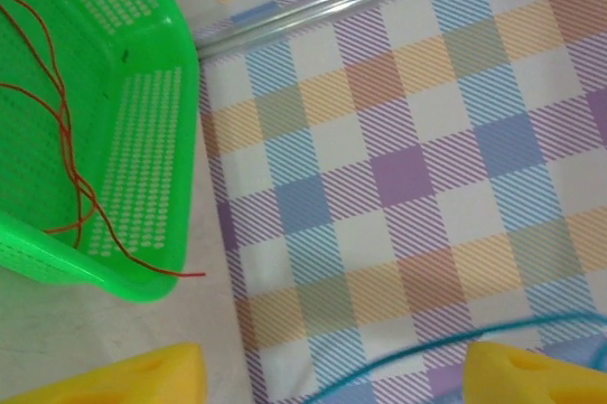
Align with the green basket at pixel (146,152): left or right?
Left

how far do I still have to push forward to be even with the green basket at pixel (146,152)
A rough figure will do.
0.35m

